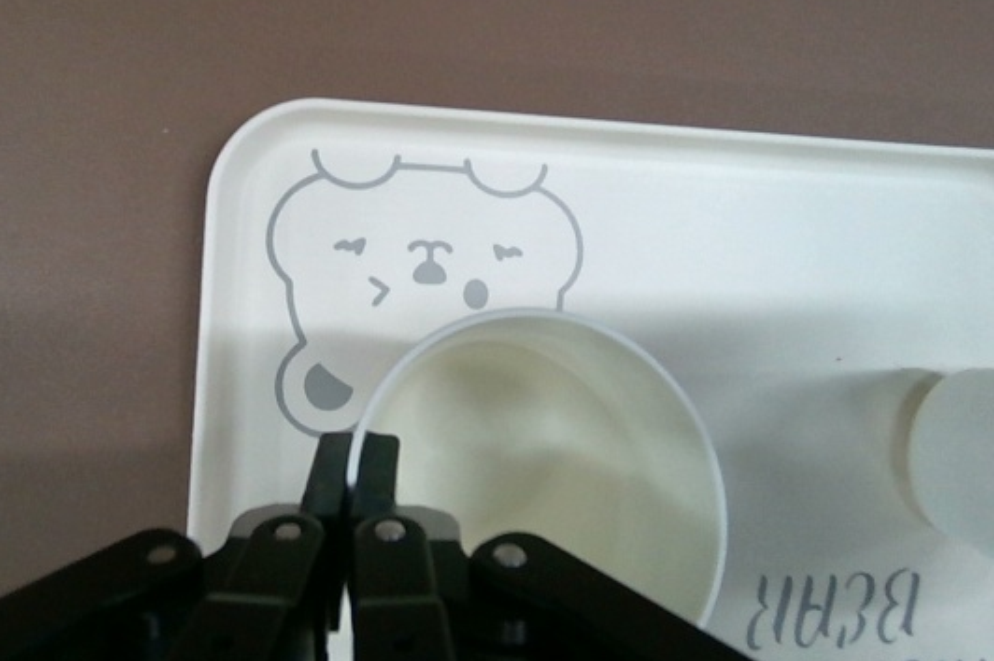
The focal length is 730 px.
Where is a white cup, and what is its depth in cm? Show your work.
Location: (950, 445)
Endpoints: (951, 374), (951, 534)
Apparent span = 534 − 374 = 160 px
True span ≈ 5.4 cm
Depth = focal length × true span ÷ apparent span = 730 × 5.4 ÷ 160 = 24.6 cm
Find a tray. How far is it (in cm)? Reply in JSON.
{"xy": [804, 279], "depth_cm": 25.3}
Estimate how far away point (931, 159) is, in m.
0.263
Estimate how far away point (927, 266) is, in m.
0.261
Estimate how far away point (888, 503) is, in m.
0.248
